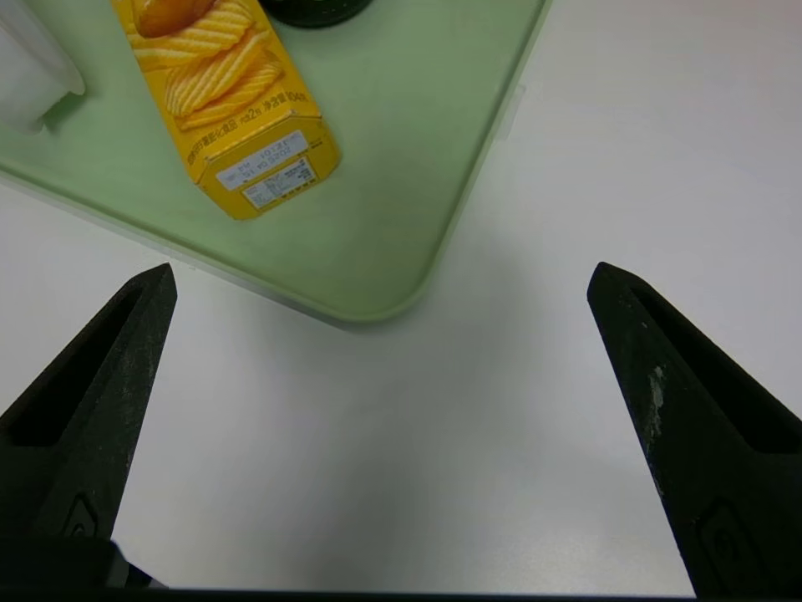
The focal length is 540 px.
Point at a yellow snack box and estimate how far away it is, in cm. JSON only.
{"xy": [252, 139], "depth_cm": 21.4}
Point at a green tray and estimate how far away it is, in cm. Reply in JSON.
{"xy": [408, 69], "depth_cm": 27.1}
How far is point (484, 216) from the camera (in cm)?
25.0
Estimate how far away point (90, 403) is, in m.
0.079
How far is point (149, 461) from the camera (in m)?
0.261
